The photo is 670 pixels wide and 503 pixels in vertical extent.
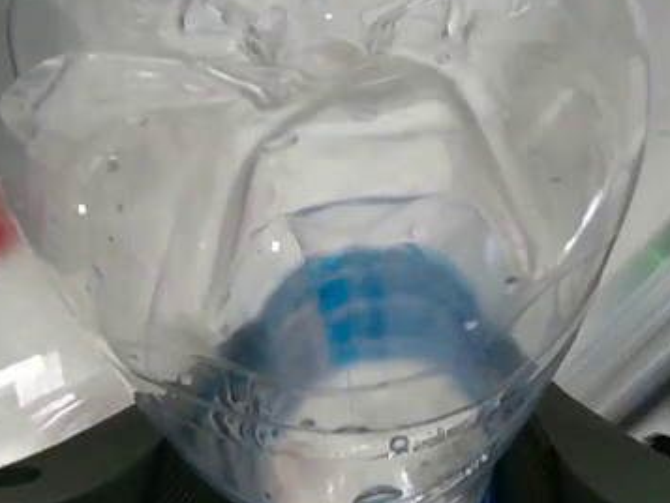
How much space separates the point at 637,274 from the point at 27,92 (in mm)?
234

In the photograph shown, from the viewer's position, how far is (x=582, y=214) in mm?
256

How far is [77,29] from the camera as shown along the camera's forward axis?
0.772ft

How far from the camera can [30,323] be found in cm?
32.6

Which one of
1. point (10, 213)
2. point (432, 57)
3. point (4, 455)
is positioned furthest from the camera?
point (4, 455)

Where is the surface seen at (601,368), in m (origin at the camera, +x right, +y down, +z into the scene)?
(0.121, 0.053, 0.324)

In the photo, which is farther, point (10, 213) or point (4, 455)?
point (4, 455)

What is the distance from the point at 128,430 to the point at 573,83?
0.611 ft

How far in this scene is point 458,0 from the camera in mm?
216

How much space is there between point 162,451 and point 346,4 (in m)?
0.162

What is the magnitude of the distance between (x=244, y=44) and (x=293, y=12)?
1.8 centimetres

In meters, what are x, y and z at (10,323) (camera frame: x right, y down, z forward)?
(-0.138, 0.031, 0.326)

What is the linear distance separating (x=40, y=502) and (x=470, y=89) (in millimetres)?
176

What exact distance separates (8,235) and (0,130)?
0.124 feet

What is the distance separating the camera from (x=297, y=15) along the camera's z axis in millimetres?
219

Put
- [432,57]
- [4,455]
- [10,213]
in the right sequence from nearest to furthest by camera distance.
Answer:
[432,57] < [10,213] < [4,455]

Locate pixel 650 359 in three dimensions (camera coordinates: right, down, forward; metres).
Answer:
(0.143, 0.049, 0.320)

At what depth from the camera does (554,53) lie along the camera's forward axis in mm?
225

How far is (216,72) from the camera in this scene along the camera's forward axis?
21.4cm

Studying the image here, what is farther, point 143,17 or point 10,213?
point 10,213

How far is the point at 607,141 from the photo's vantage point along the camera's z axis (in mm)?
245

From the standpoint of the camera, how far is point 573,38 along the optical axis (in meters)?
0.225
